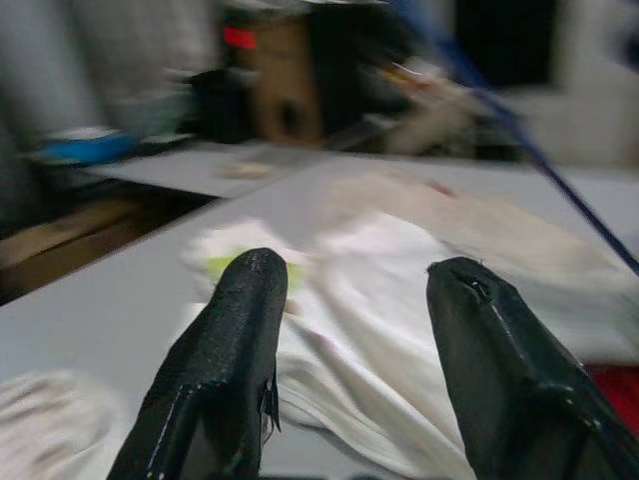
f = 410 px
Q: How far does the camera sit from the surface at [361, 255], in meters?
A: 0.378 meters
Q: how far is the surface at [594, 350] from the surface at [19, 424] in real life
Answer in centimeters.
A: 49.6 centimeters
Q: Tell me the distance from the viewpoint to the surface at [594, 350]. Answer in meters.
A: 0.302 meters
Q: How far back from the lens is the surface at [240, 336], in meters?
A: 0.065 meters
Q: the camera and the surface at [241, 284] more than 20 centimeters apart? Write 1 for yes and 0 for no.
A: 0
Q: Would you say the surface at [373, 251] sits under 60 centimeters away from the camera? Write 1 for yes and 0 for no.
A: 1
